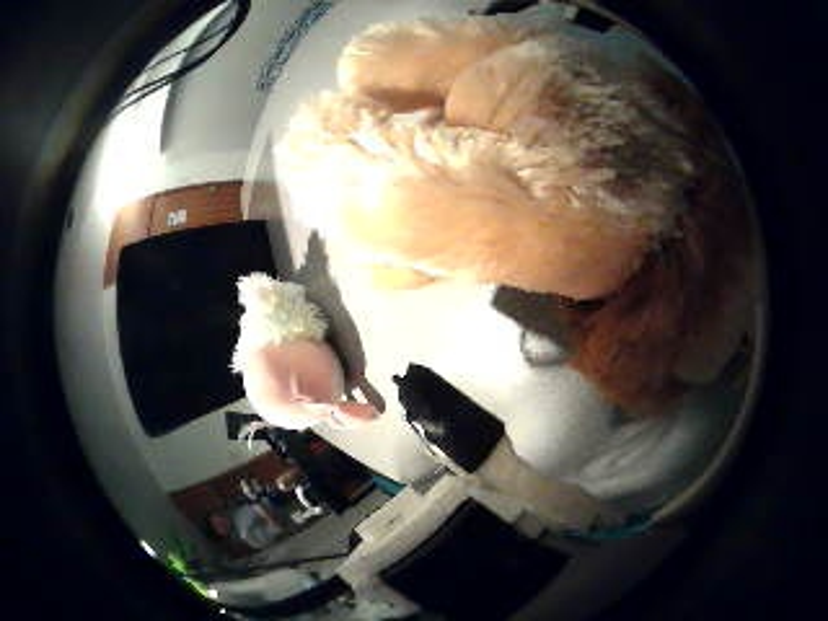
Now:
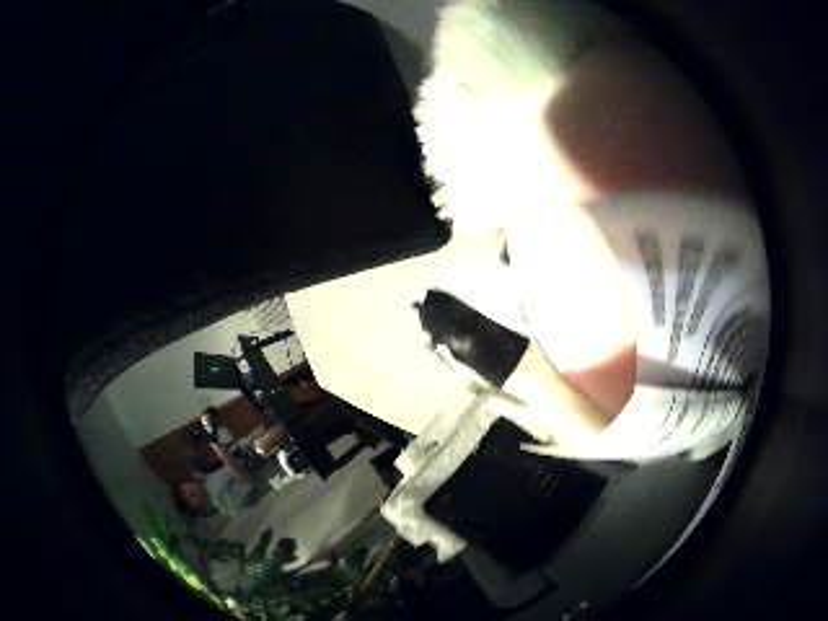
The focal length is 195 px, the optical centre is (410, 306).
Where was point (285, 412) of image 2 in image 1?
[302, 457]
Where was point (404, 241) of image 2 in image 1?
moved
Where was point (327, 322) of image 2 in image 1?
hidden
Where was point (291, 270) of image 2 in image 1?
moved
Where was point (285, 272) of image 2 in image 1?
moved
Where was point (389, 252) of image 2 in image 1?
moved
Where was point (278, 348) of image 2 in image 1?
hidden
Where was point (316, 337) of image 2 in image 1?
hidden
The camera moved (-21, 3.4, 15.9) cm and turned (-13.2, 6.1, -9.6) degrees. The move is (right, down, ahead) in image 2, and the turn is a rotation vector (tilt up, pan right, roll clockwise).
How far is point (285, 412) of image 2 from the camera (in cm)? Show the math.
In image 1: (302, 457)
Lens distortion: too large to triangulate
Depth ≈ 60.6 cm
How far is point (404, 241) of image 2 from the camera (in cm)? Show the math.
In image 1: it moved, so can't triangulate
Depth ≈ 7.2 cm
